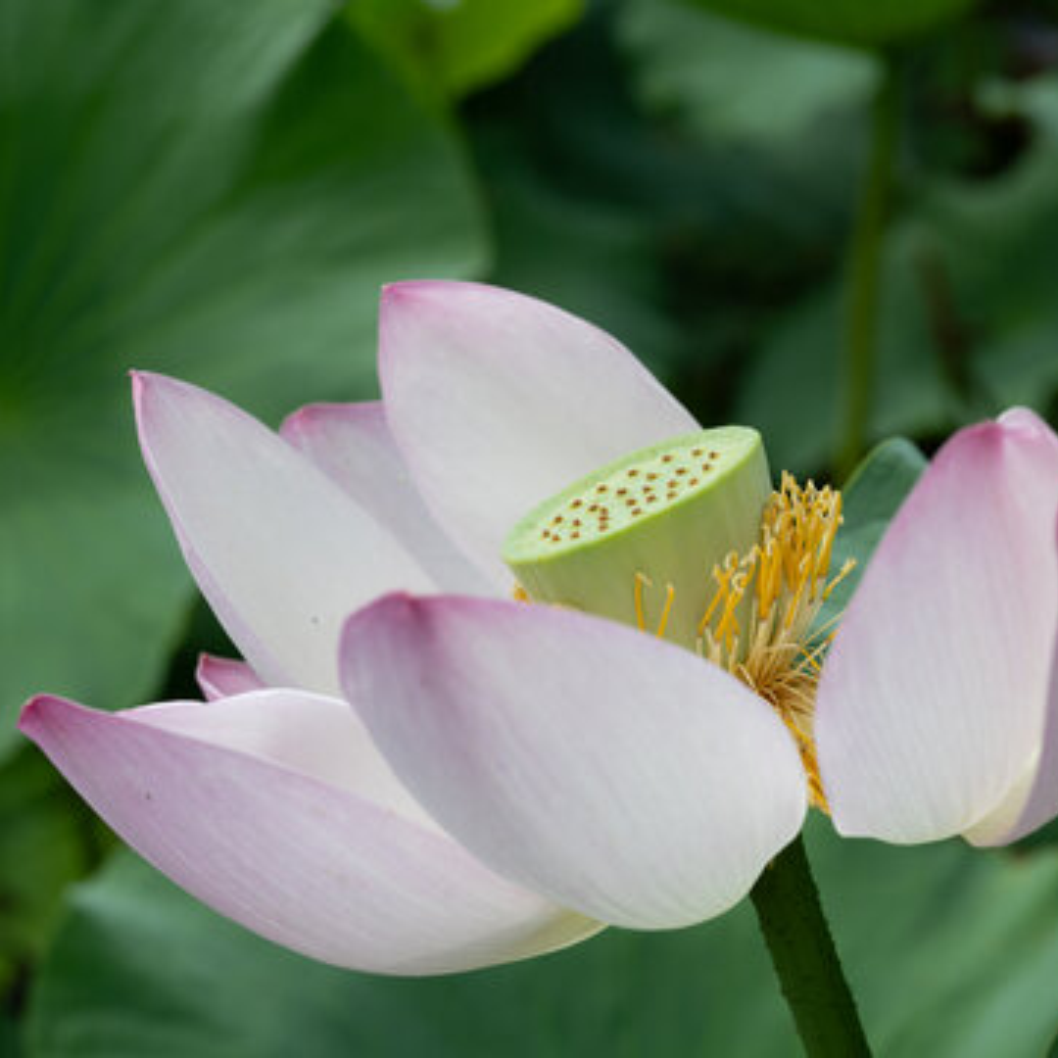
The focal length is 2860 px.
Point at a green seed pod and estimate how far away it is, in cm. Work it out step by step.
Location: (648, 530)
Endpoints: (524, 589), (768, 471)
Span in the image = sqrt((768 - 524)^2 + (589 - 471)^2) = 271 px
True span: about 4.4 cm
Depth = focal length * true span / span in the image = 2860 * 4.4 / 271 = 46.4 cm
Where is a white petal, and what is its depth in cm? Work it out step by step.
Location: (292, 833)
Endpoints: (27, 703), (580, 938)
Span in the image = sqrt((580 - 27)^2 + (938 - 703)^2) = 601 px
True span: about 8.8 cm
Depth = focal length * true span / span in the image = 2860 * 8.8 / 601 = 41.9 cm
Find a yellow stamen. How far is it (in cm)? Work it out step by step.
Location: (771, 609)
Endpoints: (783, 474), (809, 797)
Span in the image = sqrt((809 - 783)^2 + (797 - 474)^2) = 324 px
True span: about 5.5 cm
Depth = focal length * true span / span in the image = 2860 * 5.5 / 324 = 48.5 cm
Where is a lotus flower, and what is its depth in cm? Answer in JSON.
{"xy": [577, 715], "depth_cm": 39.6}
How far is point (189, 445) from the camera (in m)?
0.47
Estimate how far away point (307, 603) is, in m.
0.48
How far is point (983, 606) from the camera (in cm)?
39.9
